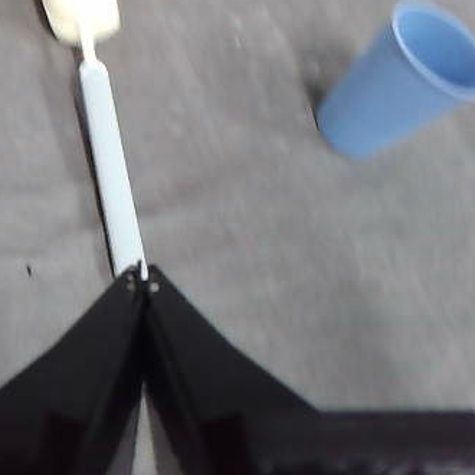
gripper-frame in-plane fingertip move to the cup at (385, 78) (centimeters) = right: 16 / down: 3
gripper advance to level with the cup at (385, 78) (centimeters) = 32
